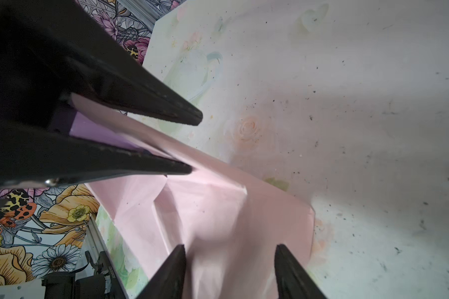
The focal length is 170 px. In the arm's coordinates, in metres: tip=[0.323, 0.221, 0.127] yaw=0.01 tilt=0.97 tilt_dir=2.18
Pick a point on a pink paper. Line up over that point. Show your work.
Pink paper: at (214, 210)
Where the gripper would land: (228, 254)
Gap right in the image ≈ 0.003 m
Gap up in the image ≈ 0.023 m
Image right, in the arm's axes = (cos(yaw), sin(yaw)) = (cos(0.01), sin(0.01)) = (1.000, 0.010)
Image up, in the arm's axes = (-sin(yaw), cos(yaw)) = (-0.010, 1.000)
Move = gap right × image right + gap up × image up = 0.003 × (1.000, 0.010) + 0.023 × (-0.010, 1.000) = (0.003, 0.023) m
New position = tip + move = (0.323, 0.221) + (0.003, 0.023) = (0.326, 0.244) m
Length of the move = √(0.003² + 0.023²) = 0.023 m
Lined up to begin with (within 0.02 m)? 0.023 ≥ 0.02, so no
